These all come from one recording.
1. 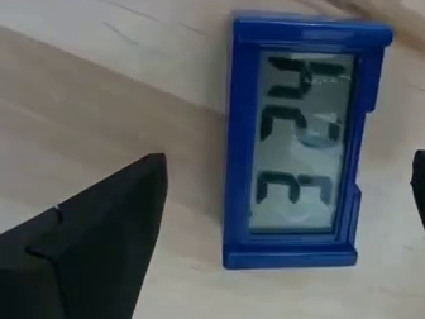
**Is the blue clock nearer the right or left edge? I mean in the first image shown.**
right

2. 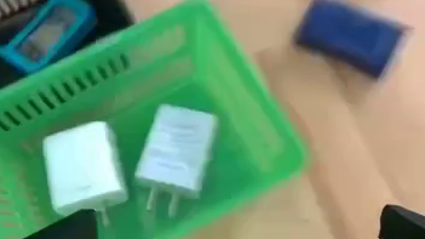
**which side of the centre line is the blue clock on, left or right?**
left

